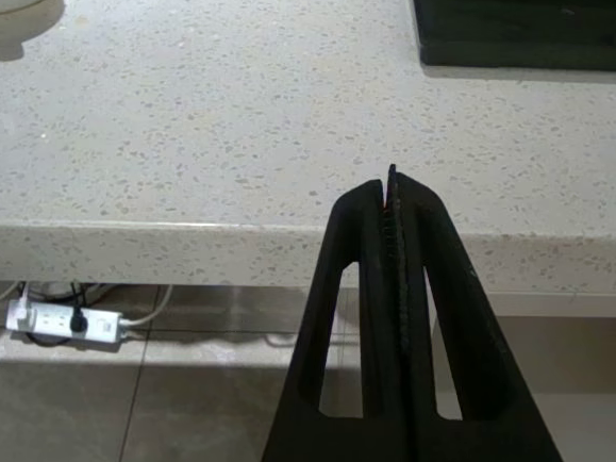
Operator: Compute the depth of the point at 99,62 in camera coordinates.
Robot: It's roughly 39.8 cm from the lens.
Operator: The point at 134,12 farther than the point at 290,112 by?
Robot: 8.0 cm, approximately.
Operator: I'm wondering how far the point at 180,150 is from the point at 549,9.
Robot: roughly 26.8 cm
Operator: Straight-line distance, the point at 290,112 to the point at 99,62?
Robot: I get 12.4 cm.
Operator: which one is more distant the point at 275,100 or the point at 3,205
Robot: Farther: the point at 275,100
